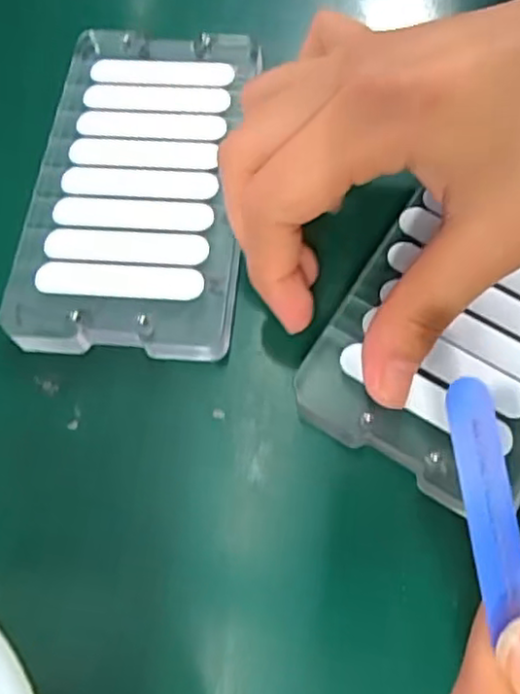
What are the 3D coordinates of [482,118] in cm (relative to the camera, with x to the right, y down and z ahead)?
(5.1, -5.3, 14.9)

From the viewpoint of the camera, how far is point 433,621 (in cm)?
18.3

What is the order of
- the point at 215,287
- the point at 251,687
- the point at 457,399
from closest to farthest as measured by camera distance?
the point at 457,399, the point at 251,687, the point at 215,287

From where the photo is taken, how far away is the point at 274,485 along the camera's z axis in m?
0.195

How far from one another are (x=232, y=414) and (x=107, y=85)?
0.418 feet

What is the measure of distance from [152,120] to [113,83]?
23mm

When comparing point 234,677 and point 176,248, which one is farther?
point 176,248

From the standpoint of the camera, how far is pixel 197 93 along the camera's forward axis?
0.233m

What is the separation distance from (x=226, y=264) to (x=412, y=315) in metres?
0.061

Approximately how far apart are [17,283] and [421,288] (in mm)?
123

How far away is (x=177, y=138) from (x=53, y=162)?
0.139ft

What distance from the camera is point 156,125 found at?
23.0 centimetres

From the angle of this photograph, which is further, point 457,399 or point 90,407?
point 90,407

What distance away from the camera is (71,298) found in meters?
0.208

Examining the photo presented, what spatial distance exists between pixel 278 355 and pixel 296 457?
0.031 metres

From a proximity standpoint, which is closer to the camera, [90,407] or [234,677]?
[234,677]

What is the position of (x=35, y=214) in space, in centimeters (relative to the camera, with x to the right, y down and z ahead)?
(-7.3, -4.3, 22.0)

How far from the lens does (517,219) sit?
16.1 centimetres

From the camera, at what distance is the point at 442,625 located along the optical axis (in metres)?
0.183

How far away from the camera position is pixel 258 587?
187 mm

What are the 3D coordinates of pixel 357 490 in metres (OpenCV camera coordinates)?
(0.028, 0.040, 0.194)

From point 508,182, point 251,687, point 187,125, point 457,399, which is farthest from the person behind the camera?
point 187,125

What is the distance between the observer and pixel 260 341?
210 mm
